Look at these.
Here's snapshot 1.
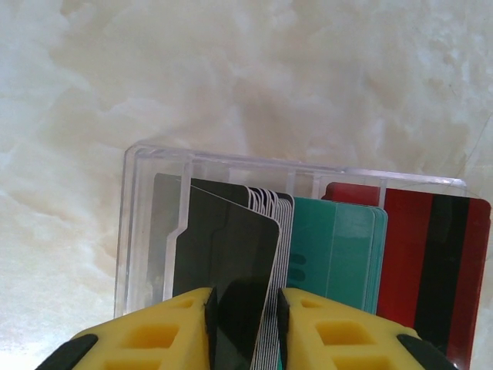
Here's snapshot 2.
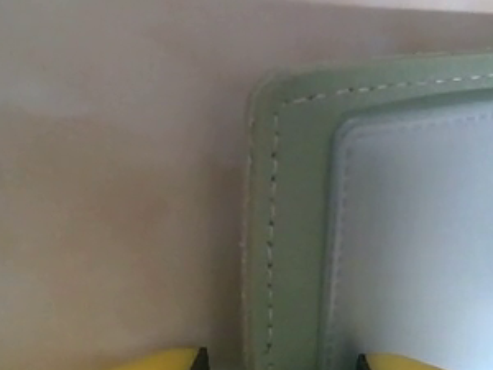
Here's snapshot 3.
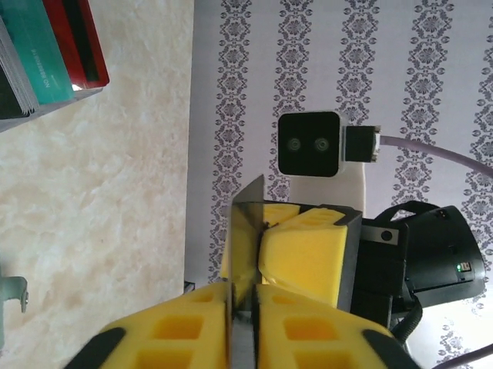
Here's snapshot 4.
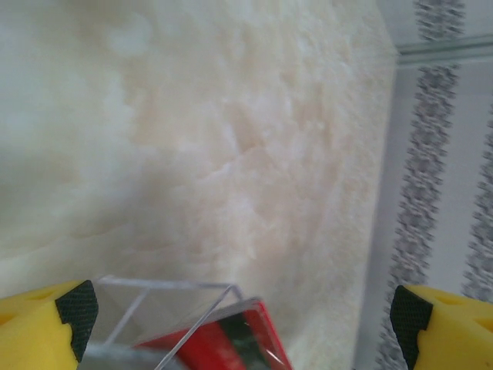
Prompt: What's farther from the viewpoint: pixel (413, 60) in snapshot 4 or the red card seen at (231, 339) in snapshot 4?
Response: pixel (413, 60) in snapshot 4

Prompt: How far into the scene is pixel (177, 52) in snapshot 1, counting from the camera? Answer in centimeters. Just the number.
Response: 13.1

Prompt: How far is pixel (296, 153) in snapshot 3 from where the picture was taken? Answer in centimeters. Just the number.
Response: 19.8

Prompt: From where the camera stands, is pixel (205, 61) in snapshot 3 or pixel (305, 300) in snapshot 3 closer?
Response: pixel (305, 300) in snapshot 3

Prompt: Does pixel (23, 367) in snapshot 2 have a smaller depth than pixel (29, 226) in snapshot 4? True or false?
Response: true

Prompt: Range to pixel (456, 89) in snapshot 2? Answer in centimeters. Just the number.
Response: 8.6

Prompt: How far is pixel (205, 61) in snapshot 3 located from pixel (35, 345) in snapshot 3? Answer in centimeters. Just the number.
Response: 61.2

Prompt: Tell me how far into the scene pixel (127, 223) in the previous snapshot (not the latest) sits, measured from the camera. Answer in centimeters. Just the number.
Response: 45.0

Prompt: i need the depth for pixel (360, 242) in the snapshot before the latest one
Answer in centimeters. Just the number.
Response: 18.3

